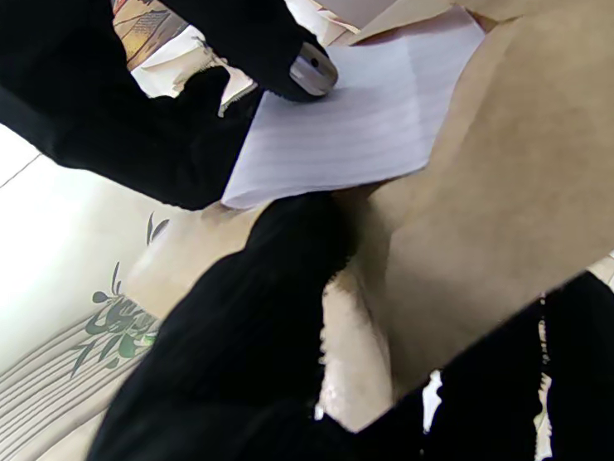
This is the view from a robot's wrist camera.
Does the camera see the point at 99,237 at a greater distance than the point at 268,82? Reply YES or NO.

YES.

Calculate the distance from the point at 63,16 to the point at 268,82. In m, please. Digits only.

0.057

Taking 0.06 m as the threshold, is the point at 63,16 beyond it from the camera? Reply YES or NO.

YES.

i need the depth for the point at 168,144
In m, please. Digits only.

0.163

the camera and the point at 78,8 less than 0.061 m apart? Reply YES or NO.

NO.

I want to know how far the point at 9,322 is from the camera. In m, please. Digits only.

0.828

What is the depth value of the point at 18,53? In m, please. Digits only.

0.136

